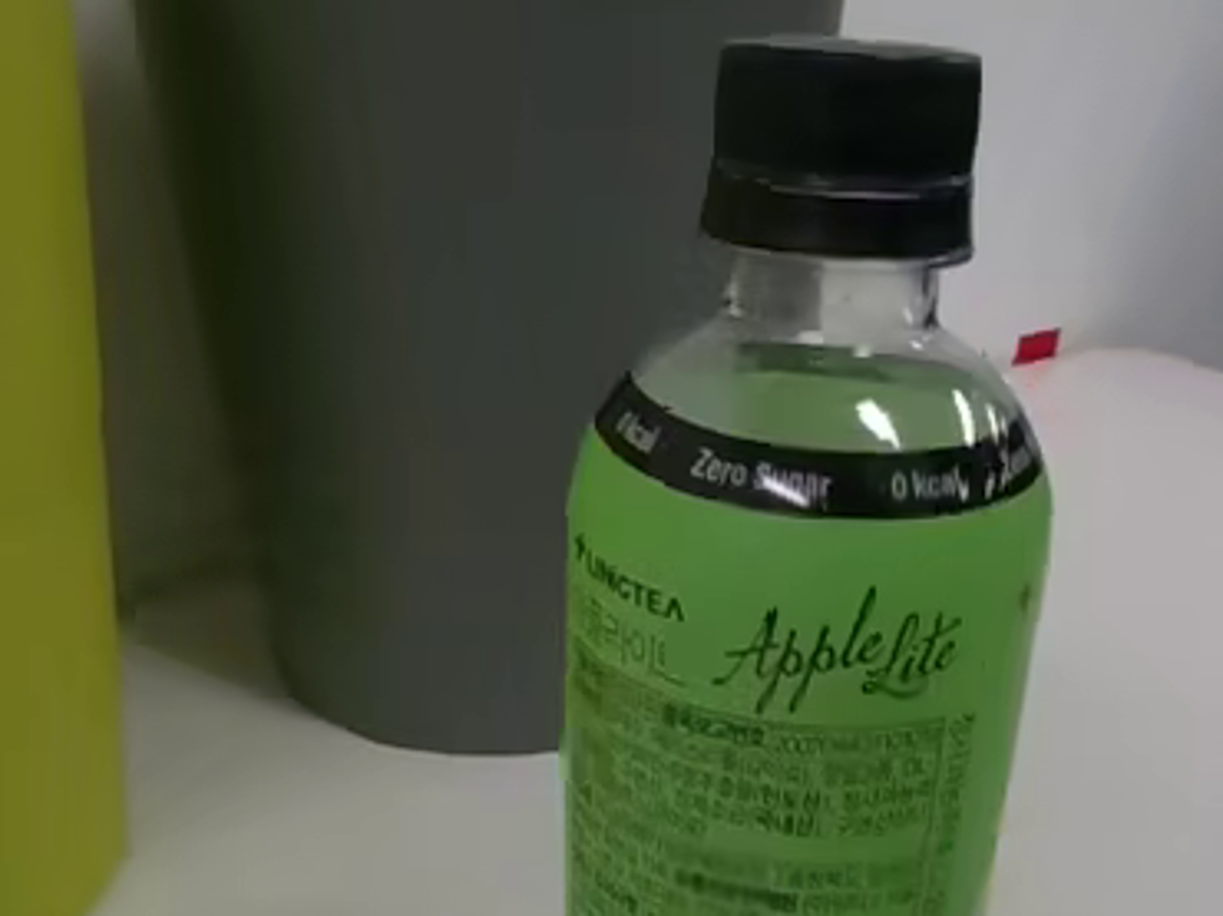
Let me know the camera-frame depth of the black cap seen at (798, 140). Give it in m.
Approximately 0.138m.

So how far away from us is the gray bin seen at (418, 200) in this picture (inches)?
Approximately 12.0in.

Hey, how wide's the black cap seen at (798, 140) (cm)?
Approximately 2.8cm.

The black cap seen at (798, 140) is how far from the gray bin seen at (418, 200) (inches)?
Approximately 7.5in.

